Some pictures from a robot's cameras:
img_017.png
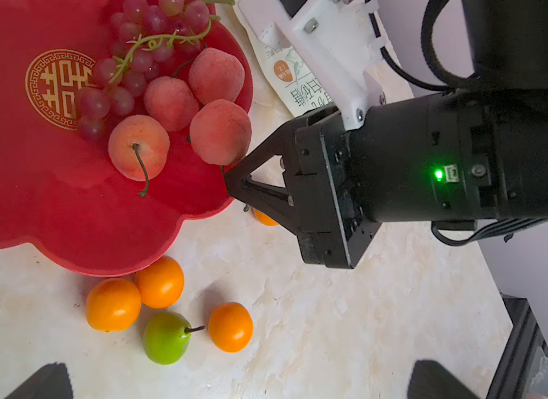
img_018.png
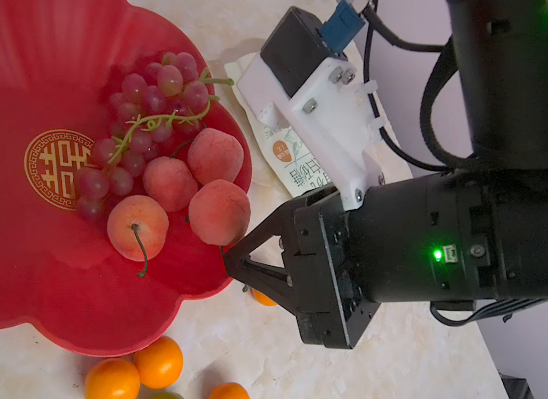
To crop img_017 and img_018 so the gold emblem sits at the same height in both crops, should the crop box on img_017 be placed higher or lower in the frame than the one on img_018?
higher
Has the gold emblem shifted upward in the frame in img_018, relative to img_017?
no
